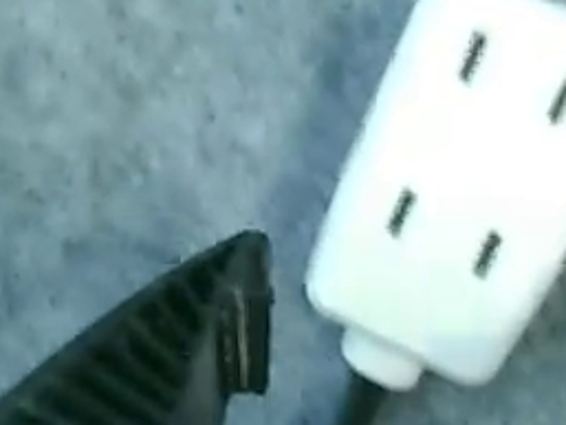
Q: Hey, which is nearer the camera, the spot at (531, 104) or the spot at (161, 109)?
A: the spot at (531, 104)
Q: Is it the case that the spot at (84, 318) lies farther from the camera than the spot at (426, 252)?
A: yes
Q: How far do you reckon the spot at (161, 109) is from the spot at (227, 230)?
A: 2.3 centimeters
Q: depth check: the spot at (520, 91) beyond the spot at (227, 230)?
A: no
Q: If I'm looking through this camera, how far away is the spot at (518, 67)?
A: 13.0 centimeters
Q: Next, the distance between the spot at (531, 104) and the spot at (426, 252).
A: 2.5 centimeters
